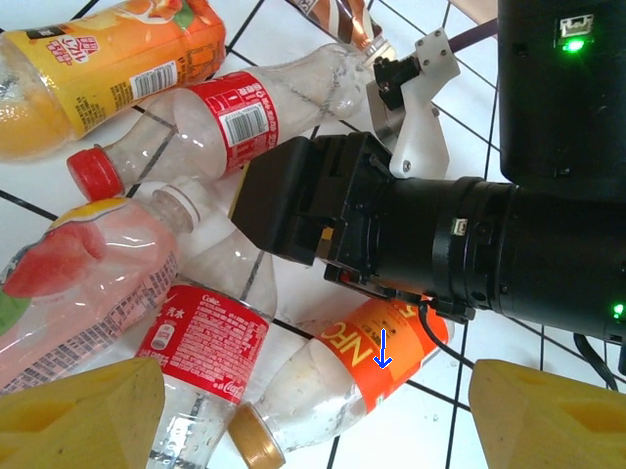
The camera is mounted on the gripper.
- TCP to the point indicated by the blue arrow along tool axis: 10.4 cm
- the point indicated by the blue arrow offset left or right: right: 4.0 cm
